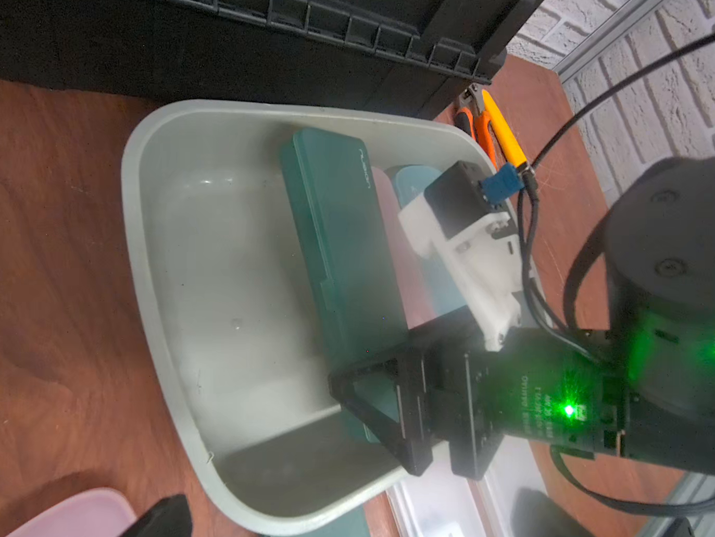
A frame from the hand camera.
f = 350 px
How far off is the storage box @ column 214, row 284 from the hand's fingertips? Roughly is fine. Don't use digits. Answer: two hundred one millimetres
Please find the distance between the dark green pencil case @ column 339, row 213 and the gripper's fingertips. Roughly is fine. Don't use digits. Answer: one hundred eighty-five millimetres
